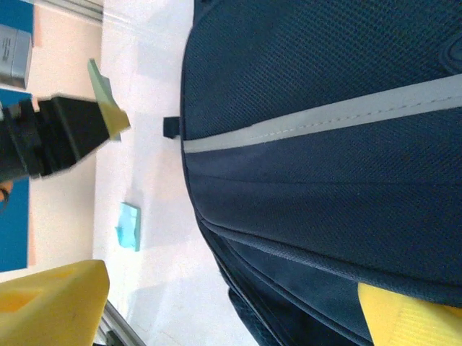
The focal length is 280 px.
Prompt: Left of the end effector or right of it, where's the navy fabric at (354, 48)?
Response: right

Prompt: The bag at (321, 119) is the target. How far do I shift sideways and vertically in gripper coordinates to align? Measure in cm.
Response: right 4, then up 4

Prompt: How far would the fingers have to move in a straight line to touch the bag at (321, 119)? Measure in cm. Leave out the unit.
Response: 8

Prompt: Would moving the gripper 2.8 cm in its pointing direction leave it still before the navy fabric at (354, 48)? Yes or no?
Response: Yes

